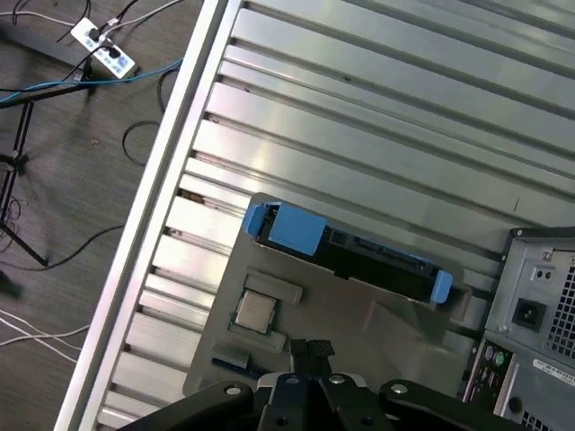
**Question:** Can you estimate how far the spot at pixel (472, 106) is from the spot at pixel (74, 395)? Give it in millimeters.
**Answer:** Estimated: 483 mm.

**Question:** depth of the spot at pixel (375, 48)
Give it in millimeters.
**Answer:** Around 361 mm.

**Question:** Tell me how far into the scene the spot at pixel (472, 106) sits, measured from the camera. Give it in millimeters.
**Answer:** 354 mm from the camera.

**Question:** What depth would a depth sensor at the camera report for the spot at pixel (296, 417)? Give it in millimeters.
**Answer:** Estimated at 90 mm.

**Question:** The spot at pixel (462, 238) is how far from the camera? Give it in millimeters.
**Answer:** 349 mm or so.

